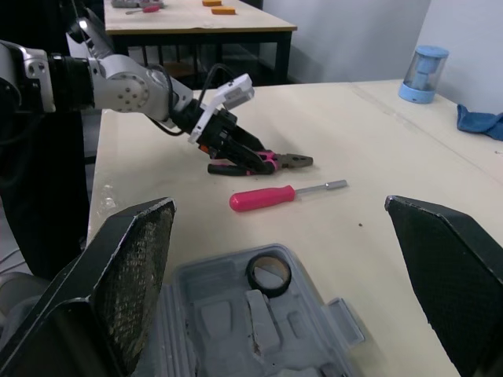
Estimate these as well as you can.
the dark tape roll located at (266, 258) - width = 1.7 in
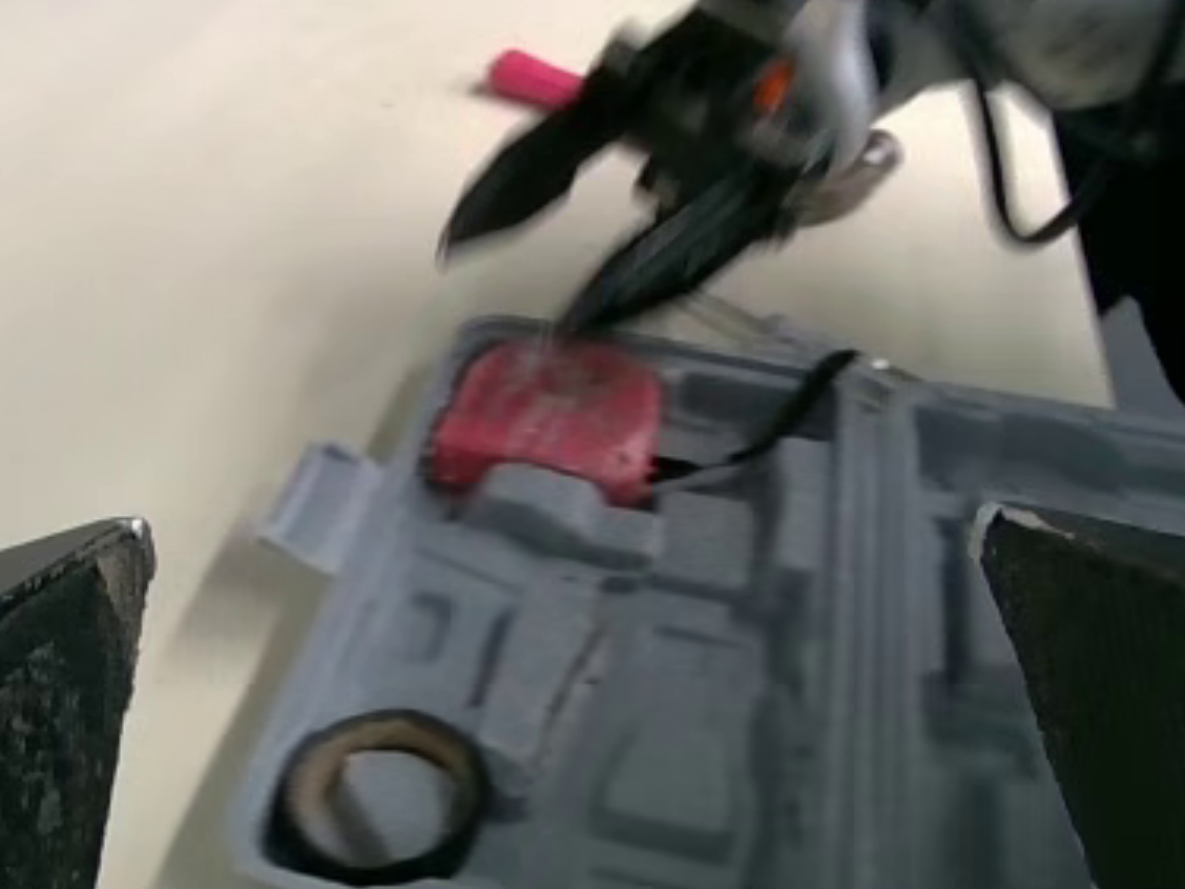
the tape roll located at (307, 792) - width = 1.6 in
